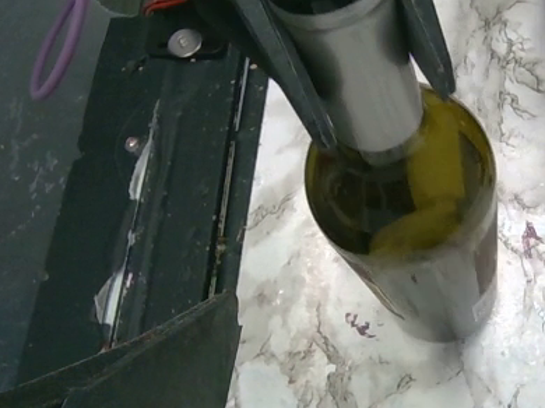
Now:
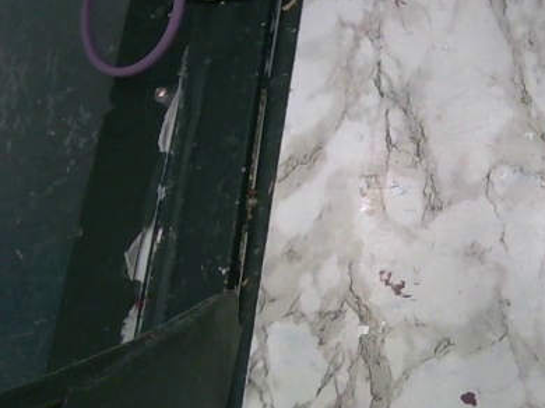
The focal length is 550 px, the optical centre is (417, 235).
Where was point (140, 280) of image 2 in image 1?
[109, 323]
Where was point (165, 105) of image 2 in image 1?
[136, 154]
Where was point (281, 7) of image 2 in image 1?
[249, 66]
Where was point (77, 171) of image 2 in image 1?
[43, 216]
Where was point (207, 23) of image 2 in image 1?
[178, 78]
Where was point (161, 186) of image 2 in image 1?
[131, 232]
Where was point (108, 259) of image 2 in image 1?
[75, 303]
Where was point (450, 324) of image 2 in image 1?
[411, 362]
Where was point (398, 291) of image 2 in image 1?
[363, 331]
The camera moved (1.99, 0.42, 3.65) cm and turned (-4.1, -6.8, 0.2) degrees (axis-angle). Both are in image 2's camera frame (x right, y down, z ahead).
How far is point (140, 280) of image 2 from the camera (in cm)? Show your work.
In image 1: (109, 323)
Lens distortion: small
With the camera's turn undone = (109, 323) rotated by (4.1, 6.8, -0.2) degrees = (192, 280)
Disparity in x = 192 - 140 = 52 px
Pixels from centre = 192 - 417 = -225 px
Depth = (focal length * move right - pixels from centre * move ahead) / disparity = (550 * 1.99 - (-225) * 3.65) / 52 = (1094.5 - (-821.25)) / 52 = 1915.75 / 52 = 36.8 cm
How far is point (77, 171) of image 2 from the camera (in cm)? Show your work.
In image 1: (43, 216)
Lens distortion: too large to triangulate
Estimated depth ≈ 41.3 cm
